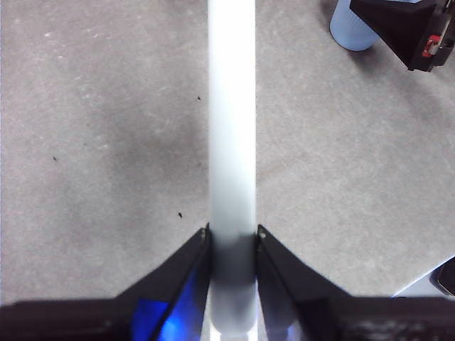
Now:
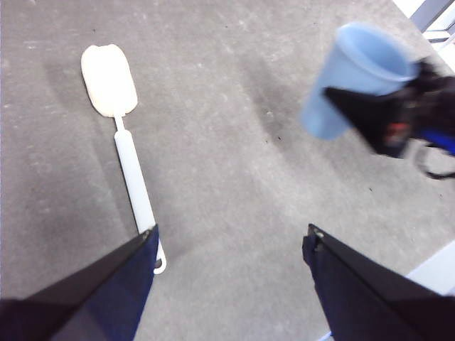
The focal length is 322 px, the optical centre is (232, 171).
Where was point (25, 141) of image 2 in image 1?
[73, 71]
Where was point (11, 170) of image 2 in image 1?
[63, 105]
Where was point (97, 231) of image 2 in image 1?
[159, 166]
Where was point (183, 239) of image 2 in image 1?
hidden
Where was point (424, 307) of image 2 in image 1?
on the gripper
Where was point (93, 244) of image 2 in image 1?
[157, 179]
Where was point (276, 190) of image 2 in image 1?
[362, 104]
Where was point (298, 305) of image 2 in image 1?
[394, 239]
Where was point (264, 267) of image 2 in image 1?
[350, 197]
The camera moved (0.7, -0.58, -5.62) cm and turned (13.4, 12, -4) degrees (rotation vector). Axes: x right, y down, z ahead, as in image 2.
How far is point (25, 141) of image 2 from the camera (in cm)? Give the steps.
Match in image 1: (73, 71)
Lens distortion: small
With the camera's turn undone = (73, 71) rotated by (-13.4, -12, 4) degrees = (-5, 128)
Parallax in x = -5 − 25 = -30 px
Pixels from centre = -5 − 232 = -237 px
Depth = (focal length × move right − pixels from centre × move ahead) / parallax = (322 × 0.7 − (-237) × (-5.62)) / (-30) = (225.4 − 1331.94) / (-30) = -1106.54 / (-30) = 36.9 cm
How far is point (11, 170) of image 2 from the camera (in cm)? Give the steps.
Match in image 1: (63, 105)
Lens distortion: small
With the camera's turn undone = (63, 105) rotated by (-13.4, -12, 4) degrees = (-26, 162)
Parallax in x = -26 − 11 = -37 px
Pixels from centre = -26 − 232 = -258 px
Depth = (focal length × move right − pixels from centre × move ahead) / parallax = (322 × 0.7 − (-258) × (-5.62)) / (-37) = (225.4 − 1449.96) / (-37) = -1224.56 / (-37) = 33.1 cm
